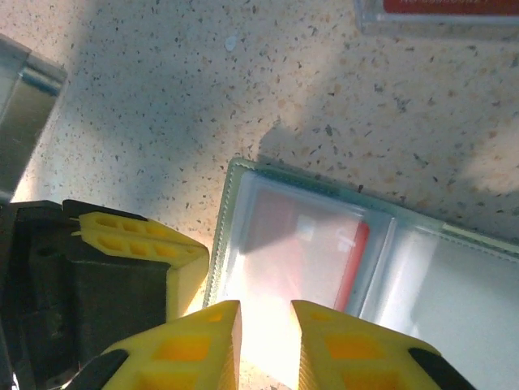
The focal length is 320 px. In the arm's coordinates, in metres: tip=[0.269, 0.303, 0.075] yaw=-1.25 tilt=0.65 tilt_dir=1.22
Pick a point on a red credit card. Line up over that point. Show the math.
Red credit card: at (357, 258)
Where the gripper would land: (326, 270)
Gap right in the image ~ 0.012 m
Gap up in the image ~ 0.007 m
Image right, in the arm's axes = (cos(yaw), sin(yaw)) = (cos(-1.25), sin(-1.25)) = (0.315, -0.949)
Image up, in the arm's axes = (-sin(yaw), cos(yaw)) = (0.949, 0.315)
Move = gap right * image right + gap up * image up = 0.012 * (0.315, -0.949) + 0.007 * (0.949, 0.315) = (0.010, -0.009) m
Target = tip + move = (0.269, 0.303) + (0.010, -0.009) = (0.279, 0.294) m
Distance to move = sqrt(0.010**2 + (-0.009)**2) = 0.013 m
Lined up before the move (within 0.02 m)? 0.013 < 0.02, so yes
